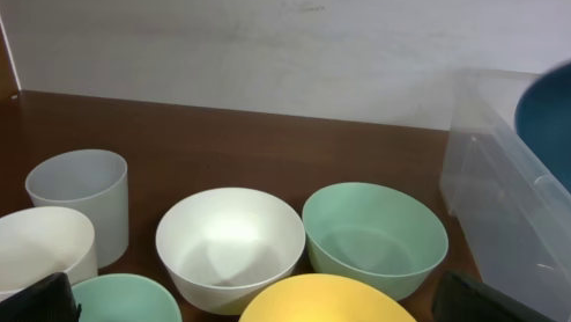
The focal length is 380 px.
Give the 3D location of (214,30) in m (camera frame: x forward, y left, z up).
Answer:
(0.577, 0.111, 0.203)

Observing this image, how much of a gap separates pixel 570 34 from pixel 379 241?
1.390ft

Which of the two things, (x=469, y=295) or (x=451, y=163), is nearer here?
(x=469, y=295)

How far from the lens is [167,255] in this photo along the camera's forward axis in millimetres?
285

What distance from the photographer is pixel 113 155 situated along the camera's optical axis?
1.026 feet

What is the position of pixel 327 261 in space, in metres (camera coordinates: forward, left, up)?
(0.290, -0.032, -0.076)

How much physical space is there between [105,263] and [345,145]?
35.5 centimetres

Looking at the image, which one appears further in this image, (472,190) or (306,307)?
(472,190)

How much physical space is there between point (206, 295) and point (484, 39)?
51.8 centimetres

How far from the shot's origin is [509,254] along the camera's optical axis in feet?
0.970

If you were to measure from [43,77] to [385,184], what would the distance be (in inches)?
24.08

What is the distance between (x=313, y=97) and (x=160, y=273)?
1.280 feet

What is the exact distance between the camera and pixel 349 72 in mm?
589

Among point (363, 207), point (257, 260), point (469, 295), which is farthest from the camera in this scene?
point (363, 207)

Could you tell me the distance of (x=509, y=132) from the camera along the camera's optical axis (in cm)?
29.7

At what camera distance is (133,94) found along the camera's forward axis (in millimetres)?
643

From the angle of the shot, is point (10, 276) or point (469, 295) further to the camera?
point (10, 276)

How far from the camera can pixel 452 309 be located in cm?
9.1

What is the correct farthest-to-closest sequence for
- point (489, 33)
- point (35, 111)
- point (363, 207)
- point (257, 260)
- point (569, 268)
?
point (35, 111) > point (489, 33) > point (363, 207) > point (257, 260) > point (569, 268)

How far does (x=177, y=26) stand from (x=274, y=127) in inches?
8.75

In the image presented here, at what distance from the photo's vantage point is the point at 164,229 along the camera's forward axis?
11.73 inches

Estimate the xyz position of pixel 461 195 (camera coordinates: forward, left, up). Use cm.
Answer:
(41.3, -18.7, -3.6)

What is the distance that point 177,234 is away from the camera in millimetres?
314
